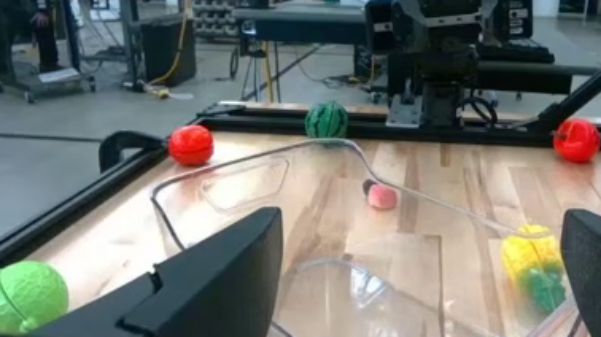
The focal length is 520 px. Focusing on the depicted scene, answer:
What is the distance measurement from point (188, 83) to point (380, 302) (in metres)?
3.686

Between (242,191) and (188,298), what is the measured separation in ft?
1.748

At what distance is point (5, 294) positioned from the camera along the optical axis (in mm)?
364

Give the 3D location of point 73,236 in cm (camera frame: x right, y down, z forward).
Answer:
(-21.1, 6.3, 52.8)

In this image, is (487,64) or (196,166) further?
(487,64)

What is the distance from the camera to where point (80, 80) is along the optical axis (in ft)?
12.945

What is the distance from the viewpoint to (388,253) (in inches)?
18.31

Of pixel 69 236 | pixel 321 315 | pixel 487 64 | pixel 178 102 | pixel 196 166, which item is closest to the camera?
pixel 321 315

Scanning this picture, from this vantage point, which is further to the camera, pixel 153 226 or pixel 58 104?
pixel 58 104

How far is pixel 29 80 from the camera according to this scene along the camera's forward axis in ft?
12.594

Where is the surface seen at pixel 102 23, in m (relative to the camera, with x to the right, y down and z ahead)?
(-1.634, -1.225, 4.526)

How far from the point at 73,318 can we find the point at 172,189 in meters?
0.556

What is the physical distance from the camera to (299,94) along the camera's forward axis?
10.259 ft

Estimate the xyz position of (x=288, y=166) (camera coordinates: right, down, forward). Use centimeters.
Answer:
(-1.2, -0.4, 65.6)

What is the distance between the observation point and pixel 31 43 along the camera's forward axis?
13.435 ft

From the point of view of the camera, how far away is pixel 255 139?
75.2 cm

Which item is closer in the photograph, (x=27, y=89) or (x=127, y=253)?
(x=127, y=253)

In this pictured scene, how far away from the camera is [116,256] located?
49.0cm

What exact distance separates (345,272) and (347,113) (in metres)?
0.366

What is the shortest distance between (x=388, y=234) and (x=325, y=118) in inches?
9.85

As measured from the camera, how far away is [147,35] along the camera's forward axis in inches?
148.58

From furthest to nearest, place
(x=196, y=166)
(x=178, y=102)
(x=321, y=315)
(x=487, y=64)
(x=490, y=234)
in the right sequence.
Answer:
1. (x=178, y=102)
2. (x=487, y=64)
3. (x=196, y=166)
4. (x=490, y=234)
5. (x=321, y=315)

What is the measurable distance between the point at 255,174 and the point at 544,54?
61.9 cm
